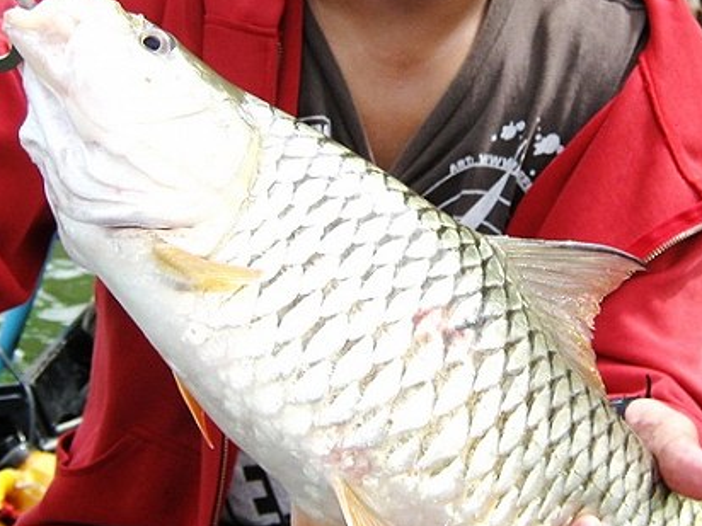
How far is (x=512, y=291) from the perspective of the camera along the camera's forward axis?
79.5 inches

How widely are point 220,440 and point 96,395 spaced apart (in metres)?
0.35

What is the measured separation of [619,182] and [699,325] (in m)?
0.32

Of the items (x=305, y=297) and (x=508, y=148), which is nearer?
(x=305, y=297)

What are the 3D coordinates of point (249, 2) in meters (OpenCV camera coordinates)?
(-0.19, -0.49, 2.55)

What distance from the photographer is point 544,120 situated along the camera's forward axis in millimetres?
2682

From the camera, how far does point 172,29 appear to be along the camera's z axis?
262 cm

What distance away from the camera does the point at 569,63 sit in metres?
2.72

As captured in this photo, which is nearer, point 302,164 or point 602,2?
point 302,164

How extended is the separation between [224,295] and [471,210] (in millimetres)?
931

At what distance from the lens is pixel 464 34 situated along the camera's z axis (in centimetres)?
274

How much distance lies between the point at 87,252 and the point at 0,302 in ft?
2.09

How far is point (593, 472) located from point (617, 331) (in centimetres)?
55

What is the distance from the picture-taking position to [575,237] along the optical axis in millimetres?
2575

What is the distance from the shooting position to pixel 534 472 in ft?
6.49

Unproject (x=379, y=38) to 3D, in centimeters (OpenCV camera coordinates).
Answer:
(6, -45, 270)

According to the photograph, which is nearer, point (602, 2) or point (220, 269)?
point (220, 269)

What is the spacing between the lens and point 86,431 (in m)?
2.63

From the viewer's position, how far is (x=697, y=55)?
9.13ft

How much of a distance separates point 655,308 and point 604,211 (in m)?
0.21

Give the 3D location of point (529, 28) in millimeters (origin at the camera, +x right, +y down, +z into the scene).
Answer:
(364, -481, 2748)
